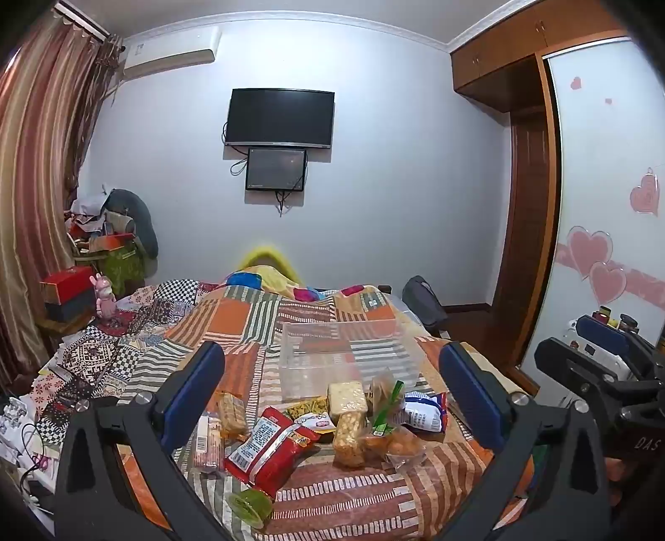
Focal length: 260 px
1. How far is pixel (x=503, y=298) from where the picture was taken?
204.4 centimeters
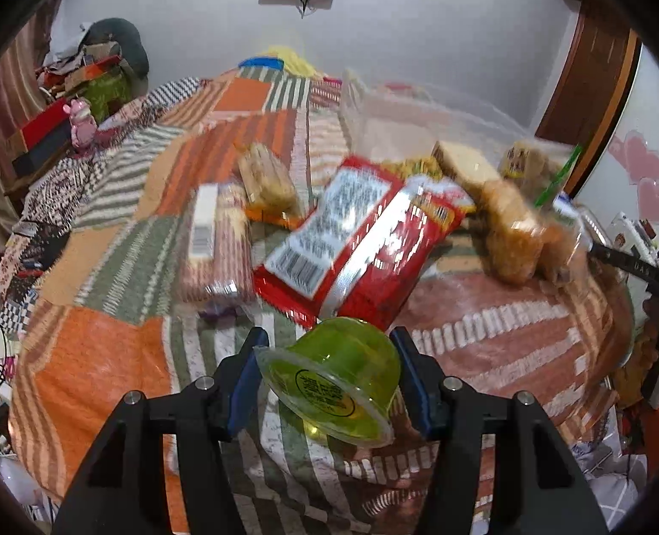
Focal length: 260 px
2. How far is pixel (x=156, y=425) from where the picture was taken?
5.7 centimeters
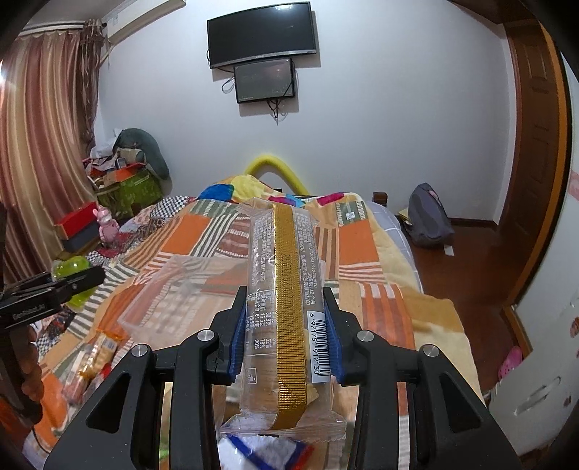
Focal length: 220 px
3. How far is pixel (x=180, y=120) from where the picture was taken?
144.2 centimeters
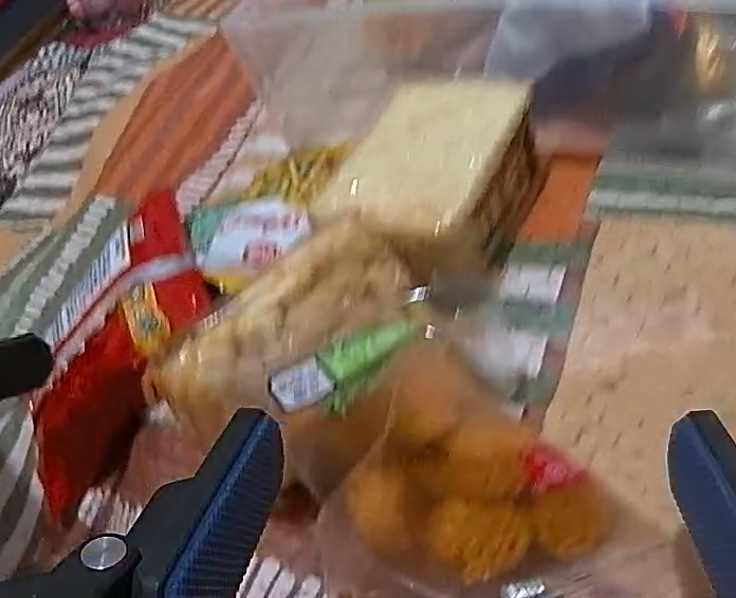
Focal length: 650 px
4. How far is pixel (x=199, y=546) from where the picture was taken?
8.2 centimeters
